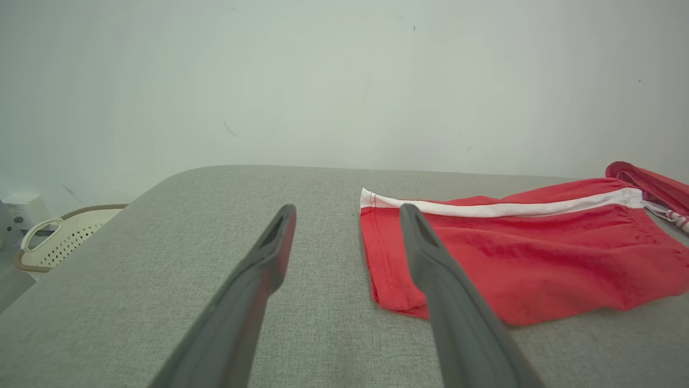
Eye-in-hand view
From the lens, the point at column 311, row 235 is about 27 cm away.
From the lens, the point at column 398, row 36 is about 50 cm away.
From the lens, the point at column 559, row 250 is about 22 cm away.
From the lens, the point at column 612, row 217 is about 25 cm away.
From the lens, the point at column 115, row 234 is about 29 cm away.
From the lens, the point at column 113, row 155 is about 60 cm away.
